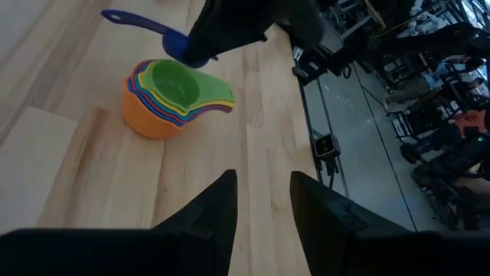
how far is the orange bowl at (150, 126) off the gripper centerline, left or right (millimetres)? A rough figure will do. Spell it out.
Left one hundred sixteen millimetres
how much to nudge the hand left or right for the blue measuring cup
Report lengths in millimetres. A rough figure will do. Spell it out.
Left eighty millimetres
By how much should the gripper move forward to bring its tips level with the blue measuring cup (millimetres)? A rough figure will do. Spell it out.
One hundred fifty-eight millimetres
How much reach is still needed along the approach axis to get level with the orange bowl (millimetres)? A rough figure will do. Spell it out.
One hundred sixty-four millimetres
